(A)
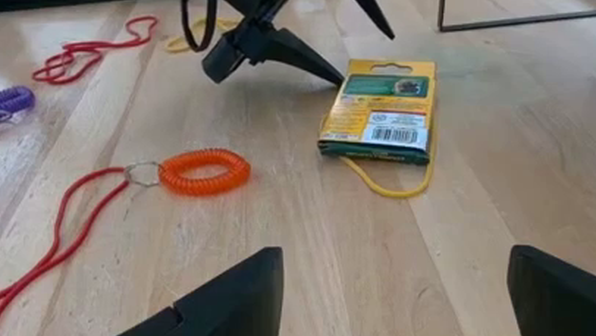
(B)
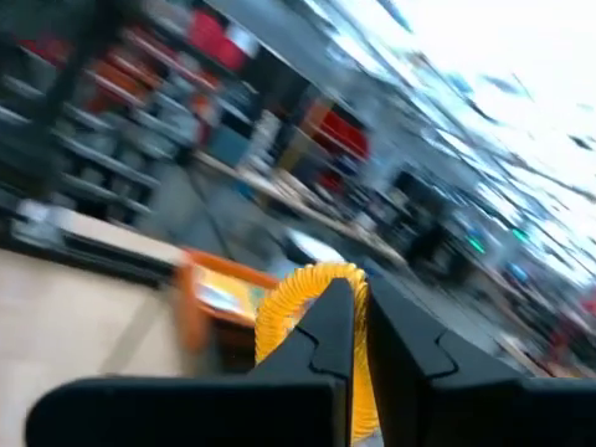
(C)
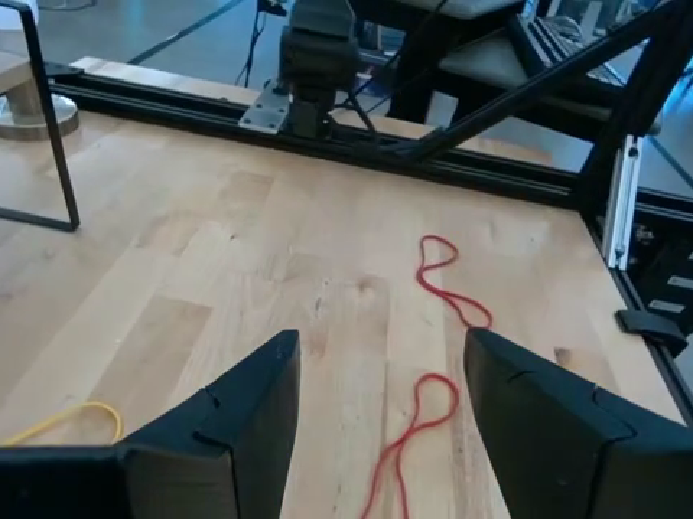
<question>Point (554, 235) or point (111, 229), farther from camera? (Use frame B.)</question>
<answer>Point (554, 235)</answer>
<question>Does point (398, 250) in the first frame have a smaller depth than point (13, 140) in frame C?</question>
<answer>Yes</answer>
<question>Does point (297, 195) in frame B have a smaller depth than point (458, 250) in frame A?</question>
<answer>No</answer>
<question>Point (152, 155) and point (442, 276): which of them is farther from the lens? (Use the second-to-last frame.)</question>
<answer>Point (442, 276)</answer>
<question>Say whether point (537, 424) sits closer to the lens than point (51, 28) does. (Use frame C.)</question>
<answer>Yes</answer>
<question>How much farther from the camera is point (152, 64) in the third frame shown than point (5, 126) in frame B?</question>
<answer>242.3 centimetres</answer>
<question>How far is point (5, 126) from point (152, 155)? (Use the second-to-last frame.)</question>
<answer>180.2 centimetres</answer>
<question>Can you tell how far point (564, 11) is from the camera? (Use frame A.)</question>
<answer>49.0 centimetres</answer>
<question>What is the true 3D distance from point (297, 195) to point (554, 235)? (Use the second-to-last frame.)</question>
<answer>303.5 centimetres</answer>
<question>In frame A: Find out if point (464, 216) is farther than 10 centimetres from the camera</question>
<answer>Yes</answer>
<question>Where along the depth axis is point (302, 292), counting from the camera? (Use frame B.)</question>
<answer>11.3 centimetres</answer>
